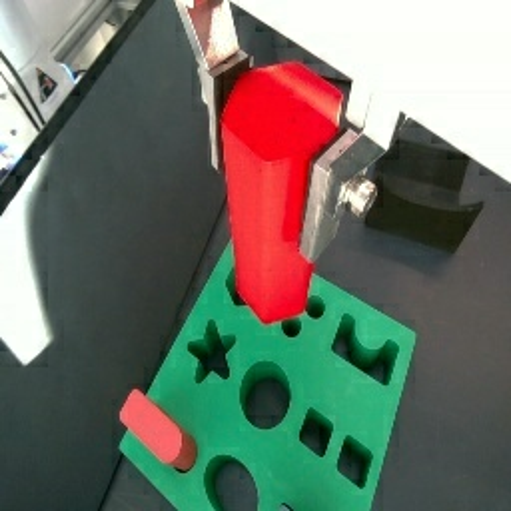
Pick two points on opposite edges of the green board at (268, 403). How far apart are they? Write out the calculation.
Real span: about 23.3 cm
Opposite edges: (169, 351), (383, 464)
Span in the image = sqrt((383 - 169)^2 + (464 - 351)^2) = 242 px
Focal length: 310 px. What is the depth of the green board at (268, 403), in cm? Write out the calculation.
Depth = focal length * real span / span in the image = 310 * 23.3 / 242 = 29.8 cm
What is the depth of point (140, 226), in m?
0.40
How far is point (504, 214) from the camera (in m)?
0.43
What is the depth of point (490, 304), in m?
0.38
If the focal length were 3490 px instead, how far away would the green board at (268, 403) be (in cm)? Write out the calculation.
Depth = focal length * real span / span in the image = 3490 * 23.3 / 242 = 336.0 cm
